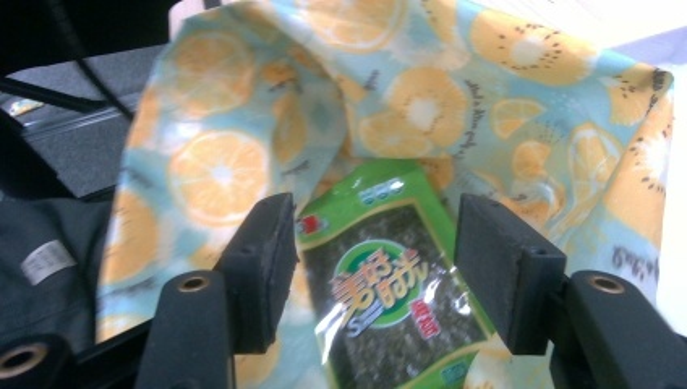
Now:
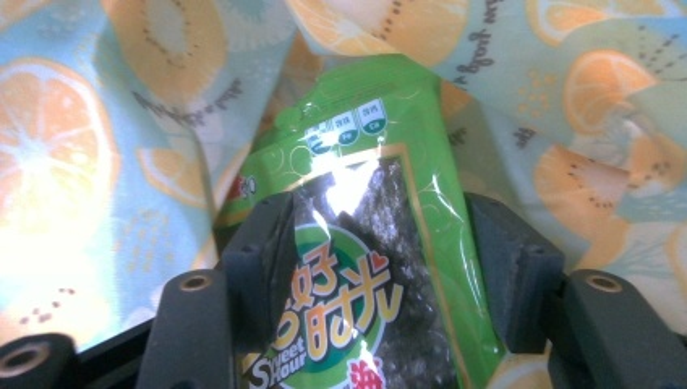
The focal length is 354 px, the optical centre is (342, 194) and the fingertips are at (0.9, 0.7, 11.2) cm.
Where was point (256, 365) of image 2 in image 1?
[350, 321]
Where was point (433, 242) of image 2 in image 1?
[440, 239]
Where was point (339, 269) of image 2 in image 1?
[391, 261]
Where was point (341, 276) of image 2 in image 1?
[393, 264]
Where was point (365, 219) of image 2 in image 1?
[398, 235]
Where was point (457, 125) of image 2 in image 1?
[443, 196]
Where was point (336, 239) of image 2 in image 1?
[385, 246]
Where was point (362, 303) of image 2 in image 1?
[408, 274]
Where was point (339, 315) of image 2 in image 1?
[397, 282]
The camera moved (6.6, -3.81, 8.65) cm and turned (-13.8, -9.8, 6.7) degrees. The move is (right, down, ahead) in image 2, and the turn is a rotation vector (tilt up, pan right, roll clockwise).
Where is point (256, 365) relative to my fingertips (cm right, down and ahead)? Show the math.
Match in image 1: (350, 321)
Lens distortion: small
Corrected for the turn = (350, 321) rotated by (13.8, 9.8, -6.7) degrees = (419, 227)
Disparity in x = 419 - 256 = 163 px
Pixels from centre = 419 - 342 = 77 px
Depth = (focal length * move right - pixels from centre * move ahead) / disparity = (354 * 6.6 - 77 * 8.65) / 163 = (2336.4 - 666.05) / 163 = 1670.35 / 163 = 10.2 cm
Right of the camera = (x - centre x) * depth / focal length = (256 - 342) * 10.2 / 354 = -2.5 cm
Down from the camera = (y - centre y) * depth / focal length = (365 - 194) * 10.2 / 354 = 4.9 cm
From the fingertips = (right, down, depth) - fingertips = (-2.5, 4.9, 10.2) - (0.9, 0.7, 11.2) = (-3.4, 4.2, -1.0) cm
Between the fingers? no
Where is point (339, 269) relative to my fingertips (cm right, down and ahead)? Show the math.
Match in image 1: (391, 261)
Lens distortion: small
Corrected for the turn = (391, 261) rotated by (13.8, 9.8, -6.7) degrees = (457, 166)
Disparity in x = 457 - 339 = 118 px
Pixels from centre = 457 - 342 = 115 px
Depth = (focal length * move right - pixels from centre * move ahead) / disparity = (354 * 6.6 - 115 * 8.65) / 118 = (2336.4 - 994.75) / 118 = 1341.65 / 118 = 11.4 cm
Right of the camera = (x - centre x) * depth / focal length = (339 - 342) * 11.4 / 354 = -0.1 cm
Down from the camera = (y - centre y) * depth / focal length = (269 - 194) * 11.4 / 354 = 2.4 cm
From the fingertips = (right, down, depth) - fingertips = (-0.1, 2.4, 11.4) - (0.9, 0.7, 11.2) = (-1.0, 1.7, 0.2) cm
Between the fingers? maybe
